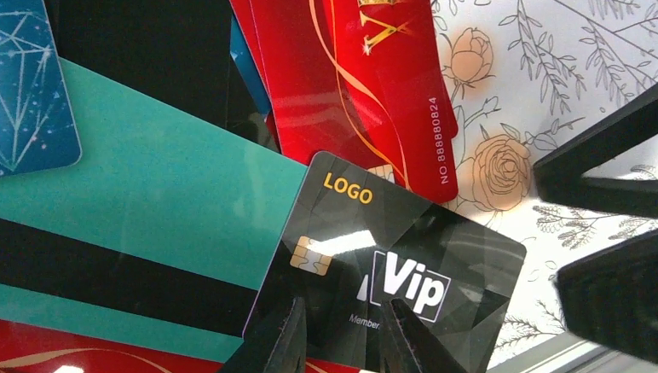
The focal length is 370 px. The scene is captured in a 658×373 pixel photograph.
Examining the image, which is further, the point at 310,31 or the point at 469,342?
the point at 469,342

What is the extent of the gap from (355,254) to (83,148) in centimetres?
7.1

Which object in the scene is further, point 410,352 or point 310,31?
point 310,31

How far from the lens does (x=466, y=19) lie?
119 millimetres

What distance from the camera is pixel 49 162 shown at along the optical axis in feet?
0.258

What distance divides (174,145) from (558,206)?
0.434ft

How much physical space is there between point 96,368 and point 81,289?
19 mm

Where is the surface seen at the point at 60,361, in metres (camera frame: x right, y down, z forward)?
(-0.059, 0.039, 0.082)

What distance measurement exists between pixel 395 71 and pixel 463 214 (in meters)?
0.051

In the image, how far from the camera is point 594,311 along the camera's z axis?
0.073 m

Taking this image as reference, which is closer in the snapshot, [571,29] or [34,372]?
[34,372]

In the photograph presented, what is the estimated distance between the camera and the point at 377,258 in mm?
107

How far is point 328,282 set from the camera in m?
0.102

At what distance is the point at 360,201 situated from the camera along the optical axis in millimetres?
105

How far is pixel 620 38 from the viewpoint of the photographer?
143 millimetres

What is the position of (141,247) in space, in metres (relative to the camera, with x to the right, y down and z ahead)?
(-0.043, 0.014, 0.086)

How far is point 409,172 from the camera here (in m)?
0.111
